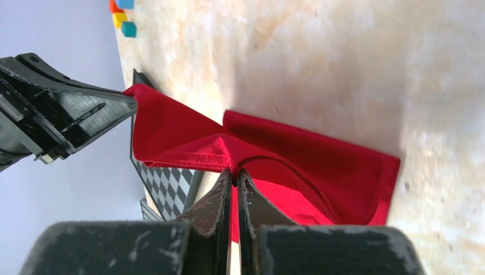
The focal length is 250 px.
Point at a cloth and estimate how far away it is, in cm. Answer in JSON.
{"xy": [325, 179], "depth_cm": 25.9}
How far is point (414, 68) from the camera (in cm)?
19.1
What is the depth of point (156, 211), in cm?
76.0
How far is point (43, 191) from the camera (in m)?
0.670
